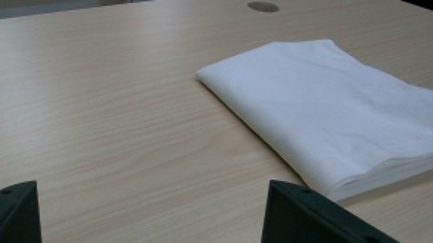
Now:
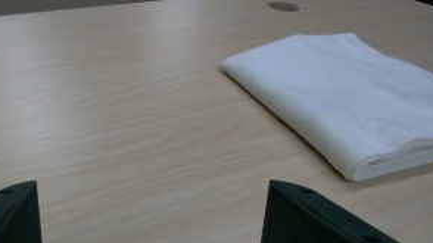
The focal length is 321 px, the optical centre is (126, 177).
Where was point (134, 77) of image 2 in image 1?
[109, 89]
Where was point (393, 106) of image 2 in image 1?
[369, 120]
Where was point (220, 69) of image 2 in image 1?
[196, 79]
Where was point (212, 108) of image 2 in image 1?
[188, 123]
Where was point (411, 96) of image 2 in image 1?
[386, 108]
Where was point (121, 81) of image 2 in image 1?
[95, 95]
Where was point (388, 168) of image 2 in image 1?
[362, 187]
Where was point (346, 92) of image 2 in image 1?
[323, 104]
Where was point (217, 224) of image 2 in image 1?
out of view
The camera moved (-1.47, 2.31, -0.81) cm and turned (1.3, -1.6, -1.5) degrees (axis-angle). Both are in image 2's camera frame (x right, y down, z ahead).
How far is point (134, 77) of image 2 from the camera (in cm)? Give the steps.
Same point in image 1: (109, 89)
Lens distortion: small
Without the rotation = (109, 89) rotated by (-1.3, 1.6, 1.5) degrees = (120, 97)
Disparity in y = 97 − 77 = 20 px
Pixels from centre = 97 − 177 = -80 px
Depth = (focal length × move down − pixels from centre × move ahead) / disparity = (321 × 2.31 − (-80) × (-0.81)) / 20 = (741.51 − 64.8) / 20 = 676.71 / 20 = 33.8 cm
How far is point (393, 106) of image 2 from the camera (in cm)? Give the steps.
Same point in image 1: (369, 120)
Lens distortion: small
Without the rotation = (369, 120) rotated by (-1.3, 1.6, 1.5) degrees = (384, 133)
Disparity in y = 133 − 106 = 27 px
Pixels from centre = 133 − 177 = -44 px
Depth = (focal length × move down − pixels from centre × move ahead) / disparity = (321 × 2.31 − (-44) × (-0.81)) / 27 = (741.51 − 35.64) / 27 = 705.87 / 27 = 26.1 cm
